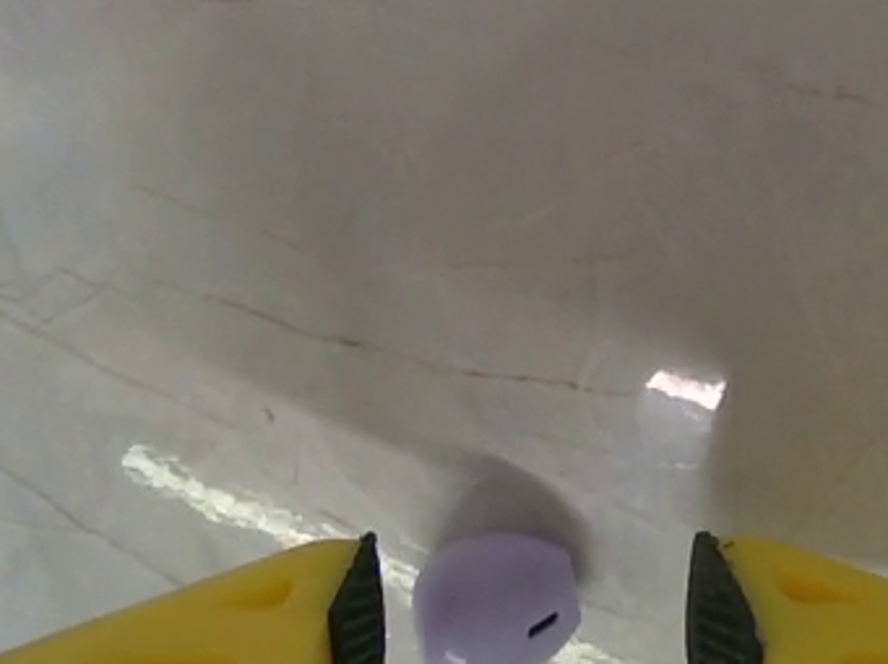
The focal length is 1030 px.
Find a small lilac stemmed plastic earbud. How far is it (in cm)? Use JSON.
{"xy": [496, 605], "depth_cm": 9.8}
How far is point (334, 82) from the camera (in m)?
0.091
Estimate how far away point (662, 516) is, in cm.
10.0
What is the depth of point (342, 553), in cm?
8.6
